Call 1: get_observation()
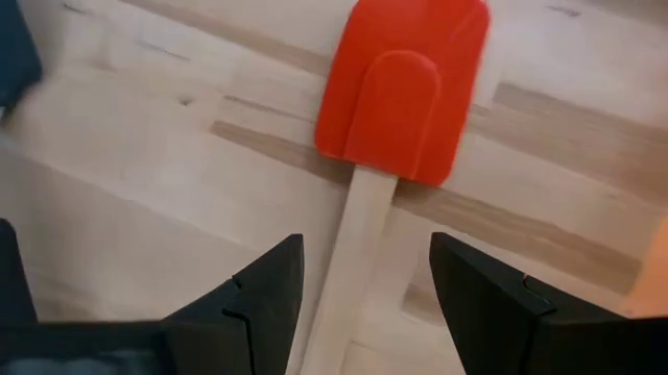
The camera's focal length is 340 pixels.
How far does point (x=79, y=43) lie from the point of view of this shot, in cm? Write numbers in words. sixteen centimetres
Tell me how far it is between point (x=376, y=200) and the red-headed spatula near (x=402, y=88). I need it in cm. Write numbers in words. five centimetres
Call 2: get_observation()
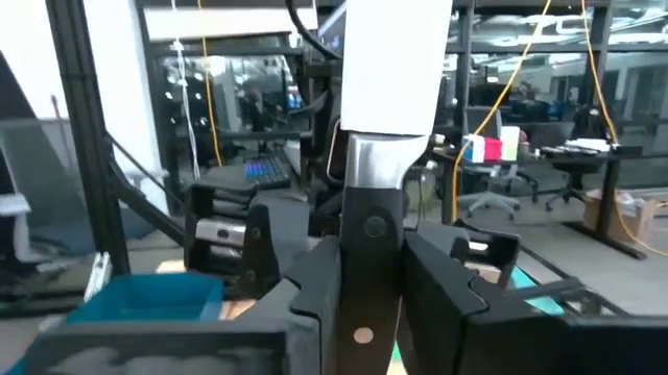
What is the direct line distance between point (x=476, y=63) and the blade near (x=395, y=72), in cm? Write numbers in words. three hundred ninety-six centimetres
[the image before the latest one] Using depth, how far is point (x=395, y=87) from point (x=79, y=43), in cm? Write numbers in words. sixteen centimetres
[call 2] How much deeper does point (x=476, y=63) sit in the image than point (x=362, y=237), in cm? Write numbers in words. three hundred forty-six centimetres
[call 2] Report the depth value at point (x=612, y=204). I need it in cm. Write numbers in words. two hundred seventy-nine centimetres
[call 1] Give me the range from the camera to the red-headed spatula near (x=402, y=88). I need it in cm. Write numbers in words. fourteen centimetres
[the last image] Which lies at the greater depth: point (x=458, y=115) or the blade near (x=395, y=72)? point (x=458, y=115)
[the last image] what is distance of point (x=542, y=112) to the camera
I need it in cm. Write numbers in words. three hundred forty-nine centimetres
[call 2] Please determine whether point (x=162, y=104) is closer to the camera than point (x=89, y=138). no
